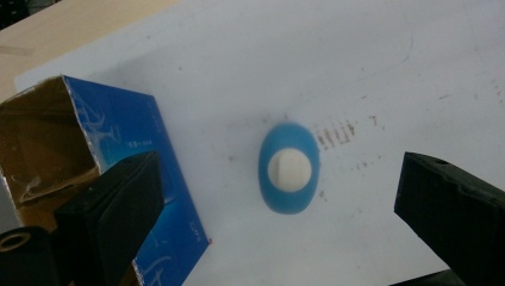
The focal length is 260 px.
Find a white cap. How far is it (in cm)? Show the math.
Location: (288, 168)
Endpoints: (268, 169), (311, 169)
Size in the image = 311 - 268 = 43 px
Actual size ~ 3.2 cm
Distance from the camera = focal length * actual size / size in the image = 260 * 3.2 / 43 = 19.3 cm
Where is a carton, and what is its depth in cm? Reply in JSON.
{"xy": [175, 213], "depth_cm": 34.0}
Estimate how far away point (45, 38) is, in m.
0.418
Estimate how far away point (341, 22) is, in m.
0.361
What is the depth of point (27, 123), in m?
0.288
